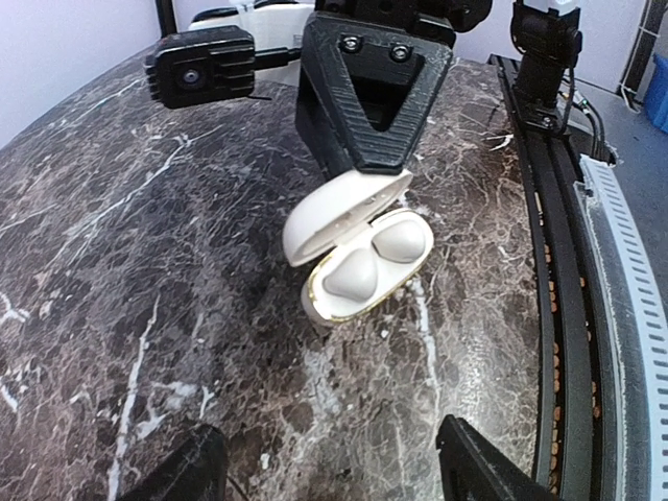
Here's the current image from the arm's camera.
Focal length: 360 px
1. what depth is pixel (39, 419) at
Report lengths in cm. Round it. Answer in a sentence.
Pixel (39, 419) sits about 15 cm away.
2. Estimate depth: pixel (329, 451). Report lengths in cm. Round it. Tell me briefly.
Looks like 16 cm.
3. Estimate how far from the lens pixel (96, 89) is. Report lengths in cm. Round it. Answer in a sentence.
The depth is 49 cm.
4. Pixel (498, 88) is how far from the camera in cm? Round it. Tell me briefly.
45 cm.
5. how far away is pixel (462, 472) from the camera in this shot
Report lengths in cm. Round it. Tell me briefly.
About 7 cm from the camera.
